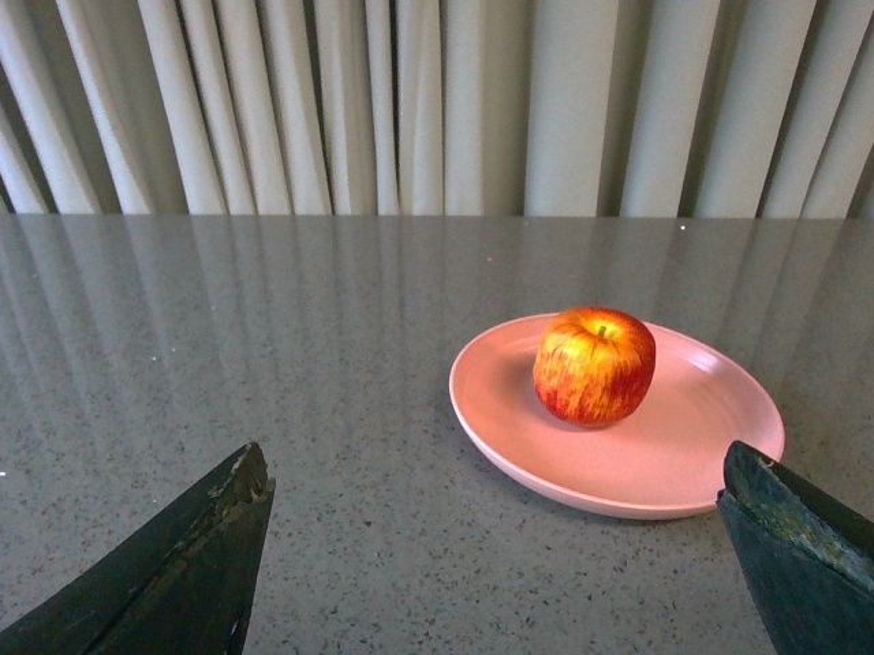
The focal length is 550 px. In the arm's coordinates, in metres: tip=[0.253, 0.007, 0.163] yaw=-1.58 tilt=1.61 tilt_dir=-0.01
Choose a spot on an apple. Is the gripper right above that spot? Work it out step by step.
Apple: pixel (596, 354)
Spot straight below the gripper: below the picture
Gap right in the picture ≈ 0.081 m
Gap up in the picture ≈ 0.184 m
Picture right, in the arm's axes = (cos(yaw), sin(yaw)) = (cos(-1.58), sin(-1.58)) = (-0.009, -1.000)
Picture up, in the arm's axes = (-sin(yaw), cos(yaw)) = (1.000, -0.009)
Move = gap right · picture right + gap up · picture up = 0.081 · (-0.009, -1.000) + 0.184 · (1.000, -0.009) = (0.183, -0.083) m
Goal = tip + move = (0.253, 0.007) + (0.183, -0.083) = (0.436, -0.076) m
Distance to move = √(0.183² + (-0.083)²) = 0.201 m
Lined up (within 0.02 m)? 0.201 ≥ 0.02, so no
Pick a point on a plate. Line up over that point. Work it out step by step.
Plate: pixel (650, 464)
Spot straight below the gripper: below the picture
Gap right in the picture ≈ 0.118 m
Gap up in the picture ≈ 0.162 m
Picture right, in the arm's axes = (cos(yaw), sin(yaw)) = (cos(-1.58), sin(-1.58)) = (-0.009, -1.000)
Picture up, in the arm's axes = (-sin(yaw), cos(yaw)) = (1.000, -0.009)
Move = gap right · picture right + gap up · picture up = 0.118 · (-0.009, -1.000) + 0.162 · (1.000, -0.009) = (0.161, -0.119) m
Goal = tip + move = (0.253, 0.007) + (0.161, -0.119) = (0.414, -0.112) m
Distance to move = √(0.161² + (-0.119)²) = 0.200 m
Lined up already (within 0.02 m)? 0.200 ≥ 0.02, so no
